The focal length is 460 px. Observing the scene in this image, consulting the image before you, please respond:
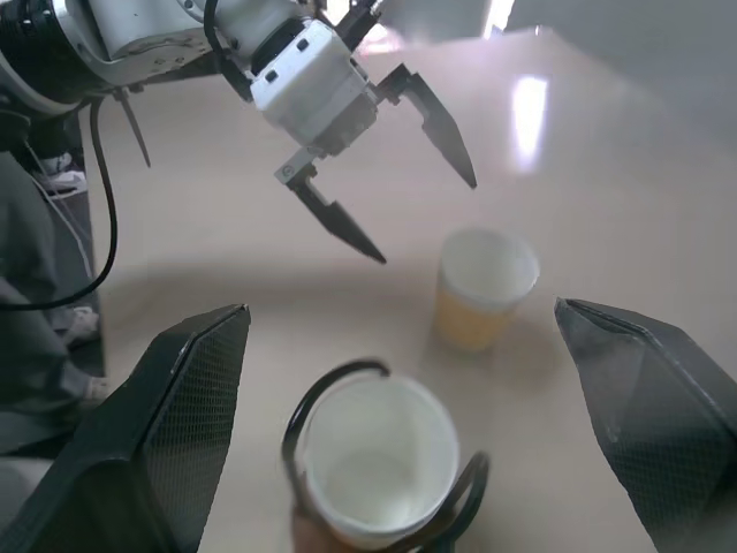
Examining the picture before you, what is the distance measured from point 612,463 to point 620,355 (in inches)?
0.85

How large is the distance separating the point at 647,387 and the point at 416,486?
24.6cm

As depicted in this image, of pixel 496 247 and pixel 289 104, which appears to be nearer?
pixel 289 104

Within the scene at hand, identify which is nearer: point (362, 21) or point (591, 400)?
point (591, 400)

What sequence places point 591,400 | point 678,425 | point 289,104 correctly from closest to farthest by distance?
point 678,425, point 591,400, point 289,104

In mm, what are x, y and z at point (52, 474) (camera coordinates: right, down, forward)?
(-40, 26, 58)

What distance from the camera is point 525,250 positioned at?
336mm

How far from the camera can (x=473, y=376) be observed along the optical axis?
0.35 metres

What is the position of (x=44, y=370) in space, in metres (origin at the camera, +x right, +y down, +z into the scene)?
(-0.637, 0.188, 0.899)

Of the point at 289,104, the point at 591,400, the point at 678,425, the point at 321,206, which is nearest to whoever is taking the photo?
the point at 678,425

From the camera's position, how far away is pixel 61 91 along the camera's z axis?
0.27 meters

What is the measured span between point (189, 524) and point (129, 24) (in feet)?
0.86

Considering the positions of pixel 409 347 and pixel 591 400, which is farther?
pixel 409 347

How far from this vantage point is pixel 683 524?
0.217 ft

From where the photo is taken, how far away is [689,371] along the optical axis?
0.07 m

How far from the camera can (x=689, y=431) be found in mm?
64

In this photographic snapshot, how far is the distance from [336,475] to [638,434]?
0.25 meters

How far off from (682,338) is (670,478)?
2.2cm

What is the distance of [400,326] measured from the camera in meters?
0.38

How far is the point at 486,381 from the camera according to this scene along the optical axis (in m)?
0.35

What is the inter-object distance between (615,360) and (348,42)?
7.78 inches

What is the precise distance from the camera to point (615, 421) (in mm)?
80

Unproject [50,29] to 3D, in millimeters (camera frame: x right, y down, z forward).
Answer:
(-168, -132, 241)
